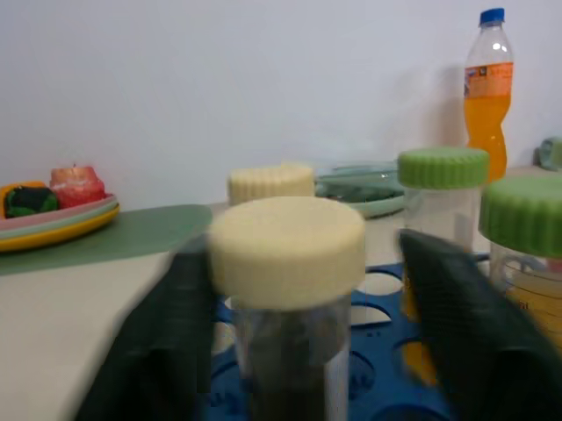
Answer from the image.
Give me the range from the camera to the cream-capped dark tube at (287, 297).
roughly 7cm
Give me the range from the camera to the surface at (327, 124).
roughly 57cm
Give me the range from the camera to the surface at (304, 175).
roughly 13cm
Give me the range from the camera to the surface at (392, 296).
roughly 17cm
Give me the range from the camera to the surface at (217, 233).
roughly 8cm
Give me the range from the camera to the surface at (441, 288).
roughly 8cm
